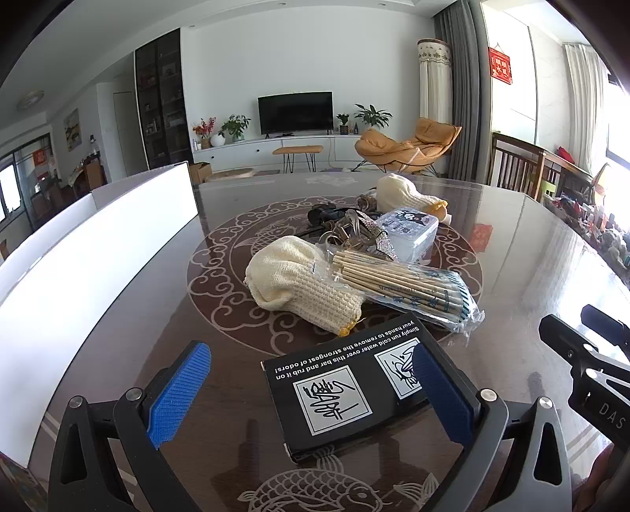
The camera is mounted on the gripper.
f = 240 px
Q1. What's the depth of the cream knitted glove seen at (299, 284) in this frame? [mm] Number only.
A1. 173

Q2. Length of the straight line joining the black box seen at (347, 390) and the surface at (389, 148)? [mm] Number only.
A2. 1919

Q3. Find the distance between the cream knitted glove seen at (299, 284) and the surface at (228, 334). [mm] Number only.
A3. 71

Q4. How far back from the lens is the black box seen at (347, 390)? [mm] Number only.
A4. 110

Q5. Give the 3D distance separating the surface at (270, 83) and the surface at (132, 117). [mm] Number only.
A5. 2545

